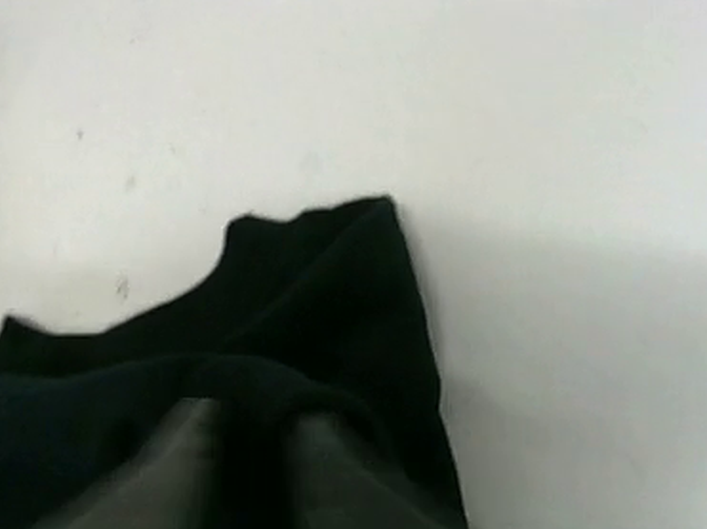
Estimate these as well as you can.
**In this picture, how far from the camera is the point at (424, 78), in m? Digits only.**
0.255

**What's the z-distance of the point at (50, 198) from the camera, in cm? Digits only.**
32.0

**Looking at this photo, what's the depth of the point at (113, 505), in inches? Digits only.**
3.4

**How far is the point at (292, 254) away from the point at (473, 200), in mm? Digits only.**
62

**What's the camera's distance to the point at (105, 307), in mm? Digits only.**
294

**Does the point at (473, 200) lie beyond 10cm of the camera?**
Yes

